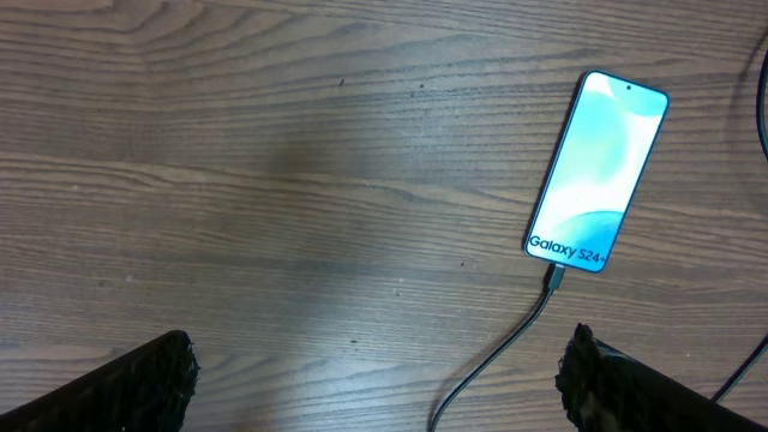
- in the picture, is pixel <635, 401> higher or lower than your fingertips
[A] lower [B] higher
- [A]
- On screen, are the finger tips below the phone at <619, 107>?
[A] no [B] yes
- [B]
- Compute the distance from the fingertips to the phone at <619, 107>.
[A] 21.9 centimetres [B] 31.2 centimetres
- [B]
